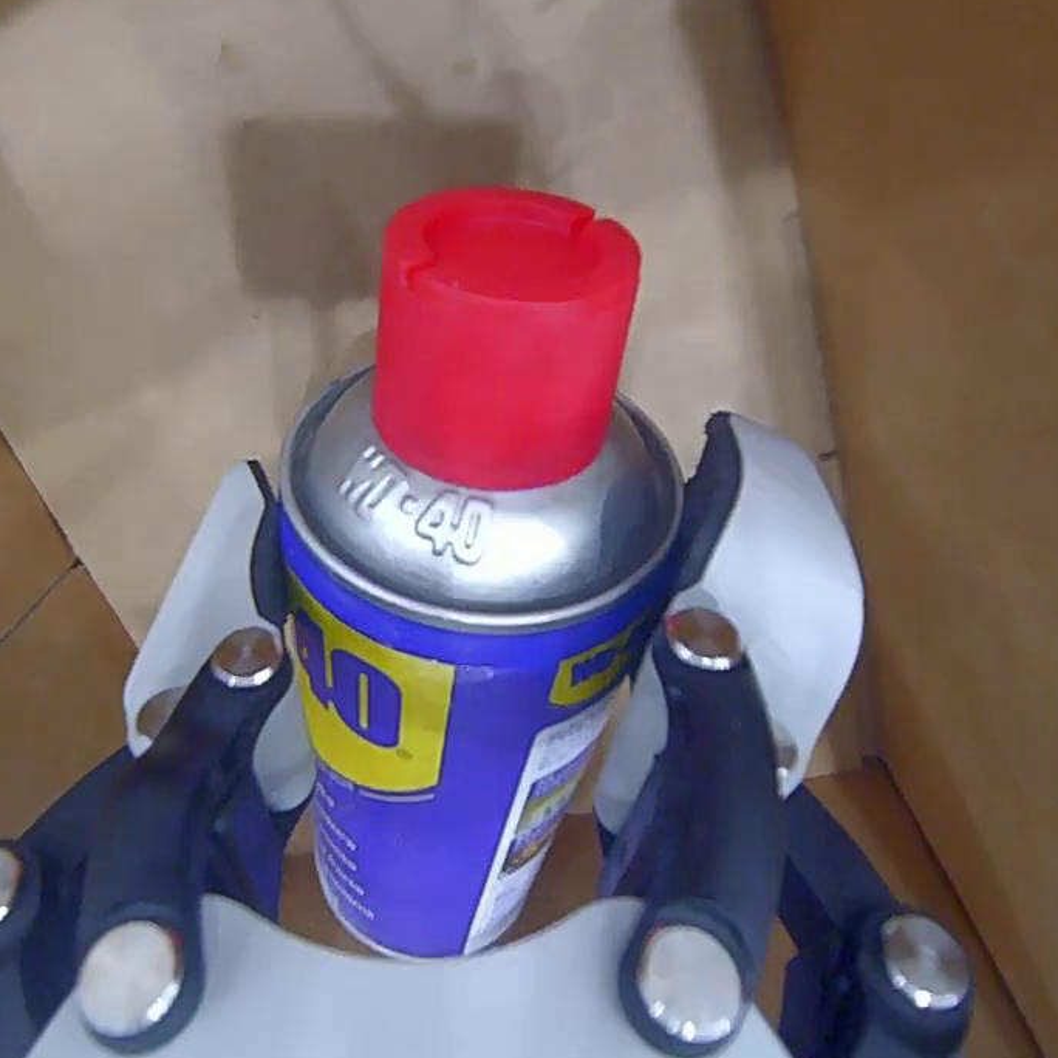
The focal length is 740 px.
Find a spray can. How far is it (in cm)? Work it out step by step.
Location: (478, 501)
Edges: (291, 587), (671, 553)
Size in pixels = sqrt((671 - 291)**2 + (587 - 553)**2) = 382 px
Actual size ~ 5.1 cm
Depth = focal length * actual size / size in pixels = 740 * 5.1 / 382 = 9.9 cm
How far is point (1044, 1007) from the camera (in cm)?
14.4
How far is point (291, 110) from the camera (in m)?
0.168
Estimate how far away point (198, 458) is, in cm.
20.9
